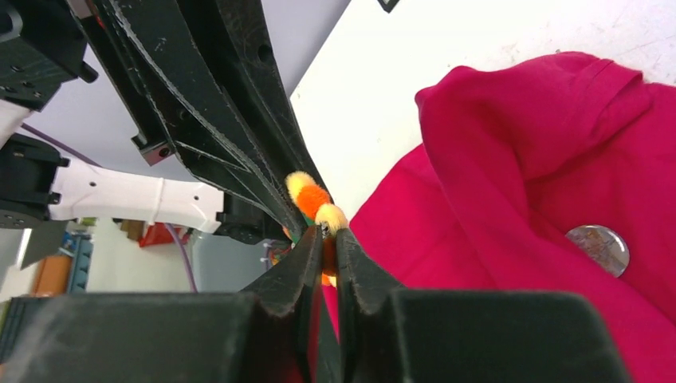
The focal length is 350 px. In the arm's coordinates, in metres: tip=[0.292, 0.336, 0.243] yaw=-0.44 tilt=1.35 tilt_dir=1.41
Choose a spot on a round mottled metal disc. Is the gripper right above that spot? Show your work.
Round mottled metal disc: pixel (595, 238)
Spot straight below the gripper: (501, 264)
Error right in the image ≈ 0.041 m
Error up in the image ≈ 0.020 m
Image right, in the arm's axes = (cos(yaw), sin(yaw)) = (cos(-0.44), sin(-0.44)) = (0.905, -0.426)
Image up, in the arm's axes = (-sin(yaw), cos(yaw)) = (0.426, 0.905)
Move = error right × image right + error up × image up = 0.041 × (0.905, -0.426) + 0.020 × (0.426, 0.905) = (0.046, 0.001) m
Goal = tip + move = (0.292, 0.336) + (0.046, 0.001) = (0.338, 0.337) m
Length of the move = √(0.046² + 0.001²) = 0.046 m
Lined up (within 0.02 m)? 0.046 ≥ 0.02, so no
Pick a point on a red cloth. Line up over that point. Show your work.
Red cloth: pixel (543, 159)
Spot straight below the gripper: (501, 264)
Error right in the image ≈ 0.032 m
Error up in the image ≈ 0.078 m
Image right, in the arm's axes = (cos(yaw), sin(yaw)) = (cos(-0.44), sin(-0.44)) = (0.905, -0.426)
Image up, in the arm's axes = (-sin(yaw), cos(yaw)) = (0.426, 0.905)
Move = error right × image right + error up × image up = 0.032 × (0.905, -0.426) + 0.078 × (0.426, 0.905) = (0.062, 0.057) m
Goal = tip + move = (0.292, 0.336) + (0.062, 0.057) = (0.354, 0.393) m
Length of the move = √(0.062² + 0.057²) = 0.084 m
Lined up before moving (within 0.02 m)? 0.084 ≥ 0.02, so no
